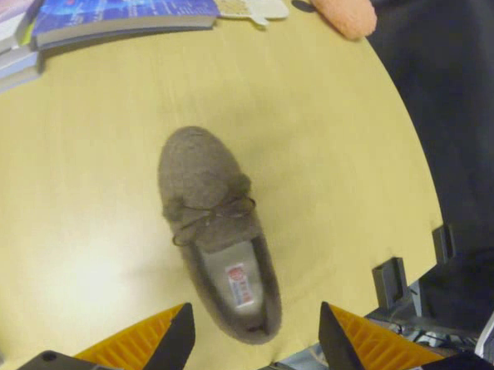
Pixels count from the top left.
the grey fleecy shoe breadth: 0.070 metres
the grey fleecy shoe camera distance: 0.219 metres
